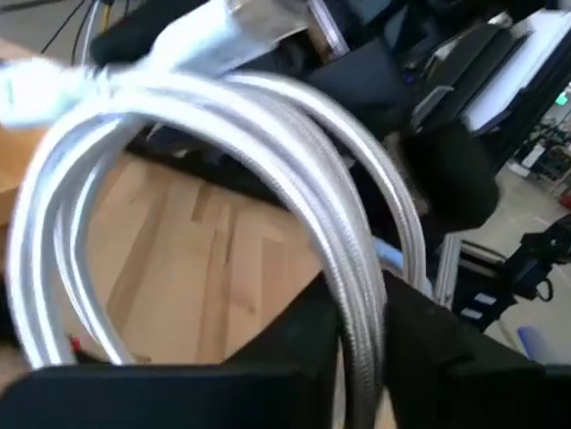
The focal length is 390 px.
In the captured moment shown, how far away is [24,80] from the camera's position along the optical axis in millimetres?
118

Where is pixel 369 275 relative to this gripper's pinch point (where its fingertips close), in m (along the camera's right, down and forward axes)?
(-0.001, -0.006, -0.022)

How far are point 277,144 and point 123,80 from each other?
0.043 metres

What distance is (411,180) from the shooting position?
15.2cm

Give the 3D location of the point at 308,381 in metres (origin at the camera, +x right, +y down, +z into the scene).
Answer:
(0.003, 0.021, 0.049)

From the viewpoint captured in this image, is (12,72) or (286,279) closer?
(12,72)

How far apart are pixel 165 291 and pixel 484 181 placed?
11.42 inches

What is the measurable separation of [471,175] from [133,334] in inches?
10.59

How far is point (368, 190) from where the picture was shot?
0.536 feet

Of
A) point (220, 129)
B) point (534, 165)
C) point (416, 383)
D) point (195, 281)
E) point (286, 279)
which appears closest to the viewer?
point (416, 383)

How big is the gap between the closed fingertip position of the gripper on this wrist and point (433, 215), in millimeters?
60

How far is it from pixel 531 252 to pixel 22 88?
0.708 meters

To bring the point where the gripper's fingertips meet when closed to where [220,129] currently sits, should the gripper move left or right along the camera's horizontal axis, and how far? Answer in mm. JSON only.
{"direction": "left", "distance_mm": 35}

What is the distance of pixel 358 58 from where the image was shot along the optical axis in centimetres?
12.1

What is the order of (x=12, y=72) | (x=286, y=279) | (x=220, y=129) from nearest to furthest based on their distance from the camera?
(x=220, y=129)
(x=12, y=72)
(x=286, y=279)

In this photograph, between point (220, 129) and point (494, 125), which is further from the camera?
point (494, 125)

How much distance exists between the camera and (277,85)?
0.113 m

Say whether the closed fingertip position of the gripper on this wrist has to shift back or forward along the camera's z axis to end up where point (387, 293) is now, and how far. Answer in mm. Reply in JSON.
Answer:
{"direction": "back", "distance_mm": 21}

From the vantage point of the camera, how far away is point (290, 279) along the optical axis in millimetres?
437

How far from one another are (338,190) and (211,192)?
1.437ft

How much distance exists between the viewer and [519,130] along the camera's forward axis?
0.529 metres

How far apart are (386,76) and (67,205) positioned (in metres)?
0.103

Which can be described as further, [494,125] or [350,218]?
[494,125]

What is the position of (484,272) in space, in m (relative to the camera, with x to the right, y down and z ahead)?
(0.358, 0.104, 0.658)

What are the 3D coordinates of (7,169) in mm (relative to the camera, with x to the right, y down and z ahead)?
(-250, -40, 370)

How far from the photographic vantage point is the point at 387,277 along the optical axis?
9.5 centimetres

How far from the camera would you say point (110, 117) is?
0.098m
